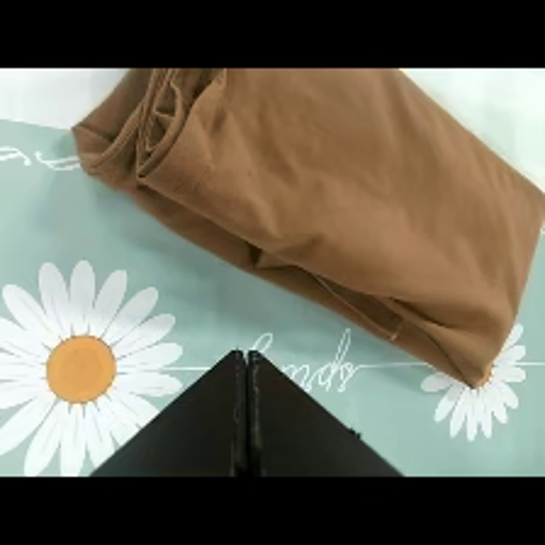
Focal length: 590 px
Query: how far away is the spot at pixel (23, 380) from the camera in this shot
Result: Around 12.3 inches.
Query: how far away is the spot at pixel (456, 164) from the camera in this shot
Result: Around 16.6 inches.
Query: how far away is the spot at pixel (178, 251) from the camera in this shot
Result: Around 13.9 inches.
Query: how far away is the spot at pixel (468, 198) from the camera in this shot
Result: Around 16.7 inches.
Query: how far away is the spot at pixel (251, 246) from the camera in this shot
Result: Around 14.6 inches.
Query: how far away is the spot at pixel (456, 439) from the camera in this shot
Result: Around 18.1 inches.
